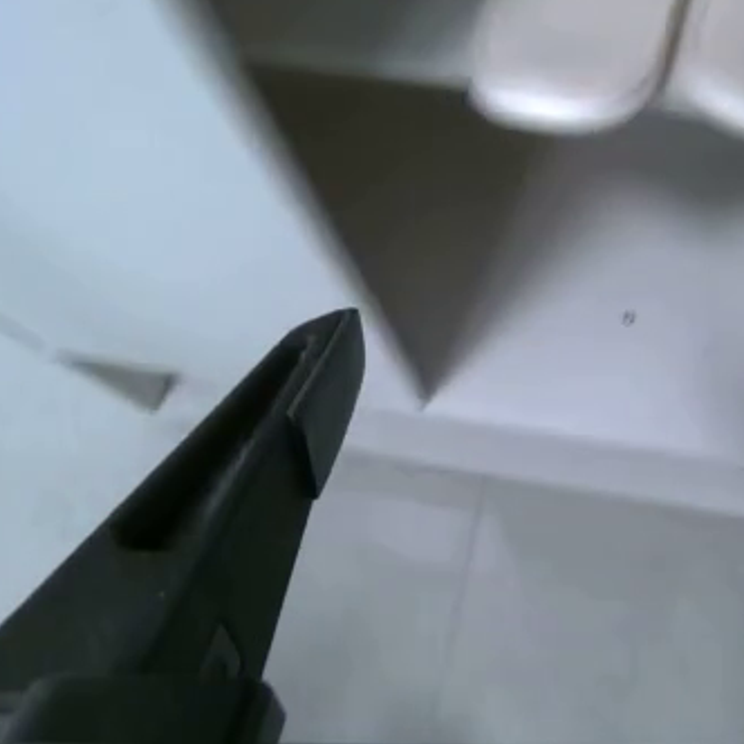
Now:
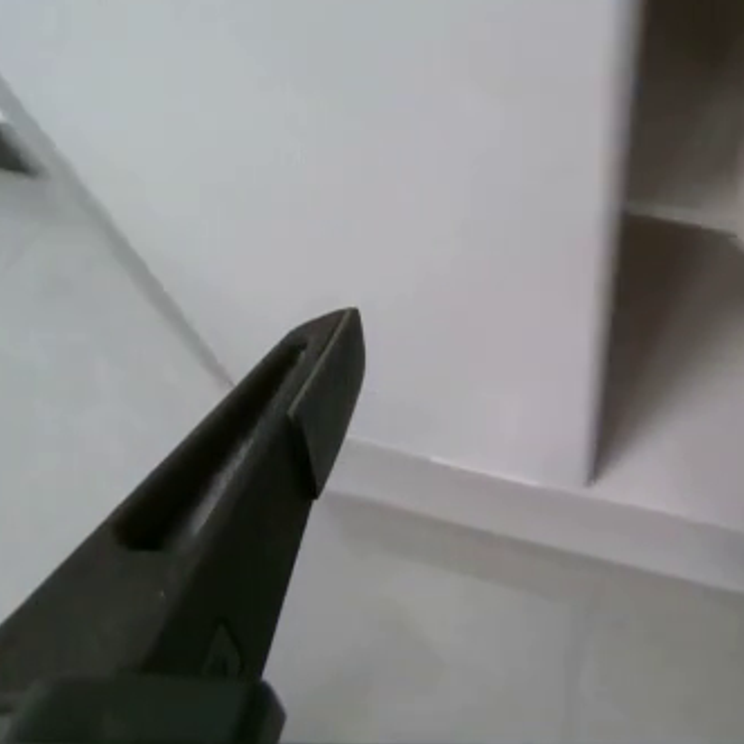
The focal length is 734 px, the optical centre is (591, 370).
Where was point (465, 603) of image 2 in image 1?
[339, 530]
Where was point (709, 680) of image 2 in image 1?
[599, 591]
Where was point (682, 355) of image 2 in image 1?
[534, 244]
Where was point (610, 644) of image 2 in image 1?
[495, 561]
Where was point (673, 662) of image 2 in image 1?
[561, 575]
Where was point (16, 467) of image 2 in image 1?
out of view
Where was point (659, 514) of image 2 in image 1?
[506, 427]
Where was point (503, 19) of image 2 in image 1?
out of view
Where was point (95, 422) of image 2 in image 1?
out of view
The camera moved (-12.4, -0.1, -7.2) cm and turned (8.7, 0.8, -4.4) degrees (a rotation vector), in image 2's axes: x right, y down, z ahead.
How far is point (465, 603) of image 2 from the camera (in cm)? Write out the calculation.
Match in image 1: (339, 530)
Lens distortion: small
Corrected for the turn = (339, 530) rotated by (-8.7, -0.8, 4.4) degrees = (299, 631)
Shift in x = 299 − 465 = -166 px
Pixels from centre = 299 − 591 = -292 px
Depth = (focal length × move right − pixels from centre × move ahead) ÷ shift = (734 × (-12.4) − (-292) × (-7.2)) ÷ (-166) = (-9101.6 − 2102.4) ÷ (-166) = -11204 ÷ (-166) = 67.5 cm
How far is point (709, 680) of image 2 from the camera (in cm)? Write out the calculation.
Match in image 1: (599, 591)
Lens distortion: small
Corrected for the turn = (599, 591) rotated by (-8.7, -0.8, 4.4) degrees = (566, 719)
Shift in x = 566 − 709 = -143 px
Pixels from centre = 566 − 591 = -25 px
Depth = (focal length × move right − pixels from centre × move ahead) ÷ shift = (734 × (-12.4) − (-25) × (-7.2)) ÷ (-143) = (-9101.6 − 180) ÷ (-143) = -9281.6 ÷ (-143) = 64.9 cm
